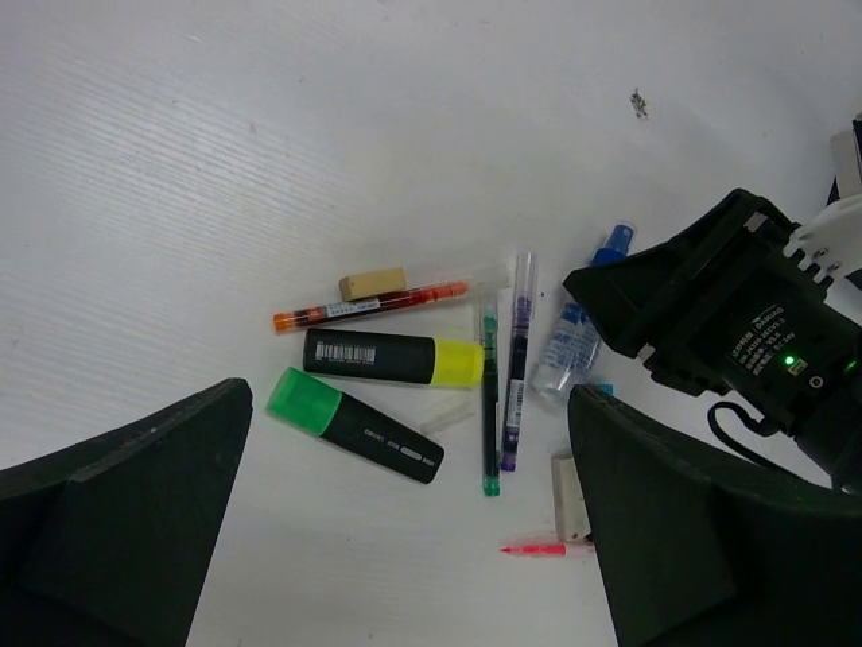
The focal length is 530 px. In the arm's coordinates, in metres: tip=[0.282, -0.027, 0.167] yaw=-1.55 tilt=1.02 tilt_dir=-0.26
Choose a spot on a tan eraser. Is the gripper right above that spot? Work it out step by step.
Tan eraser: at (372, 283)
Where the gripper would land: (308, 381)
Error right in the image ≈ 0.032 m
Error up in the image ≈ 0.053 m
Image right, in the arm's axes = (cos(yaw), sin(yaw)) = (cos(-1.55), sin(-1.55)) = (0.021, -1.000)
Image up, in the arm's axes = (-sin(yaw), cos(yaw)) = (1.000, 0.021)
Move = error right × image right + error up × image up = 0.032 × (0.021, -1.000) + 0.053 × (1.000, 0.021) = (0.054, -0.031) m
Target = tip + move = (0.282, -0.027) + (0.054, -0.031) = (0.336, -0.058) m
Length of the move = √(0.054² + (-0.031)²) = 0.062 m
Lined up (within 0.02 m)? 0.062 ≥ 0.02, so no
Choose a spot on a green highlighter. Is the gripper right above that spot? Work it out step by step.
Green highlighter: at (321, 410)
Where the gripper would land: (308, 381)
Error right in the image ≈ 0.007 m
Error up in the image ≈ -0.015 m
Image right, in the arm's axes = (cos(yaw), sin(yaw)) = (cos(-1.55), sin(-1.55)) = (0.021, -1.000)
Image up, in the arm's axes = (-sin(yaw), cos(yaw)) = (1.000, 0.021)
Move = error right × image right + error up × image up = 0.007 × (0.021, -1.000) + (-0.015) × (1.000, 0.021) = (-0.015, -0.007) m
Target = tip + move = (0.282, -0.027) + (-0.015, -0.007) = (0.267, -0.034) m
Length of the move = √((-0.015)² + (-0.007)²) = 0.017 m
Lined up (within 0.02 m)? 0.017 < 0.02, so yes
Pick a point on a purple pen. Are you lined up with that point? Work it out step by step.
Purple pen: at (525, 272)
Where the gripper would land: (308, 381)
Error right in the image ≈ 0.142 m
Error up in the image ≈ 0.070 m
Image right, in the arm's axes = (cos(yaw), sin(yaw)) = (cos(-1.55), sin(-1.55)) = (0.021, -1.000)
Image up, in the arm's axes = (-sin(yaw), cos(yaw)) = (1.000, 0.021)
Move = error right × image right + error up × image up = 0.142 × (0.021, -1.000) + 0.070 × (1.000, 0.021) = (0.073, -0.141) m
Target = tip + move = (0.282, -0.027) + (0.073, -0.141) = (0.355, -0.168) m
Length of the move = √(0.073² + (-0.141)²) = 0.159 m
Lined up (within 0.02 m)? 0.159 ≥ 0.02, so no
